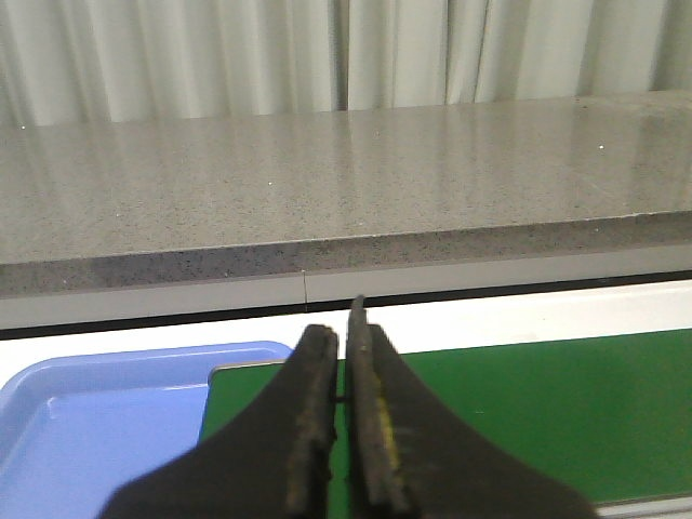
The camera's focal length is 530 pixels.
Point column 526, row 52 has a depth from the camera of 1140 mm.
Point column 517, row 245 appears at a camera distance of 600 mm.
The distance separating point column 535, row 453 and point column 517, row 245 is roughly 298 mm.
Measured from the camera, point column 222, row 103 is 1156 mm away.
